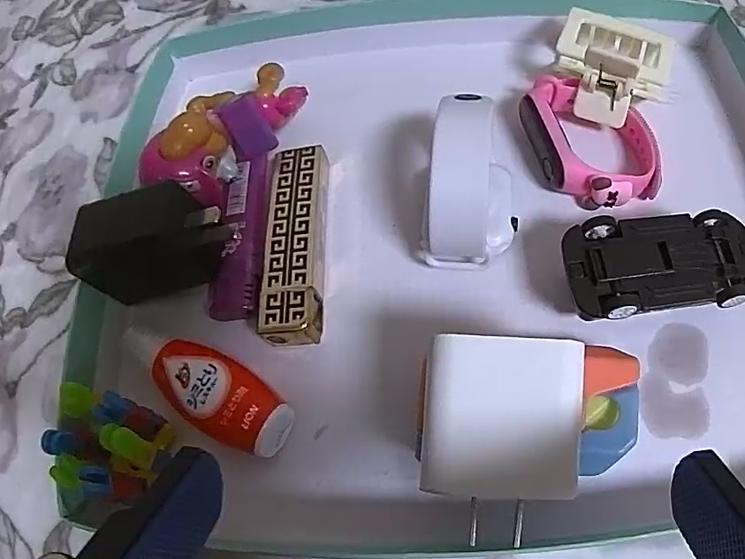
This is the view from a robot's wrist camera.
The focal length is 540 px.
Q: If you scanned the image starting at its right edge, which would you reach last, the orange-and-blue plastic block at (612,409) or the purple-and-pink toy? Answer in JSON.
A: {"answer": "the purple-and-pink toy"}
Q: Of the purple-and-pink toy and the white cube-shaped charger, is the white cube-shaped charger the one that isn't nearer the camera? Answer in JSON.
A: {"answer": "no"}
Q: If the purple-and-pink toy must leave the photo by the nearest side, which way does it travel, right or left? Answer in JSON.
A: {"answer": "left"}
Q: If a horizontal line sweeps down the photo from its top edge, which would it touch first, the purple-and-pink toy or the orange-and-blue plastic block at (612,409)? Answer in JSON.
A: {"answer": "the purple-and-pink toy"}
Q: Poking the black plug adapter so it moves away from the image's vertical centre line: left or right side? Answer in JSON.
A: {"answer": "right"}
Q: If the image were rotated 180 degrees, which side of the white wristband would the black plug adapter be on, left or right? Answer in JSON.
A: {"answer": "right"}
